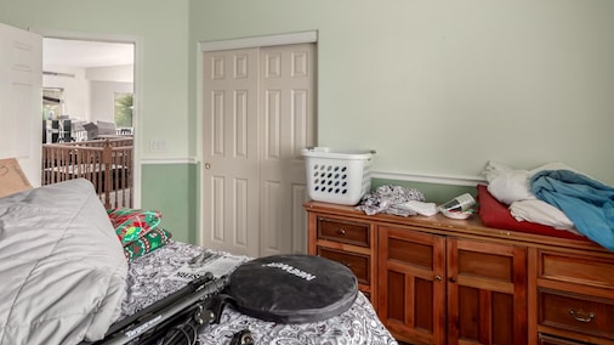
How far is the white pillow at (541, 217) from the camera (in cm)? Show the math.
Opposite edges: (508, 207), (572, 221)
Real size ≈ 32.1 cm
Apparent size = √((572 - 508)² + (221 - 207)²) = 66 px
Focal length ≈ 370 px
Depth = focal length × real size / apparent size = 370 × 32.1 / 66 = 180.0 cm
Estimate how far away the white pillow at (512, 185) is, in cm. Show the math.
Opposite edges: (483, 172), (532, 172)
Real size ≈ 27.3 cm
Apparent size = 532 - 483 = 49 px
Depth = focal length × real size / apparent size = 370 × 27.3 / 49 = 206.1 cm
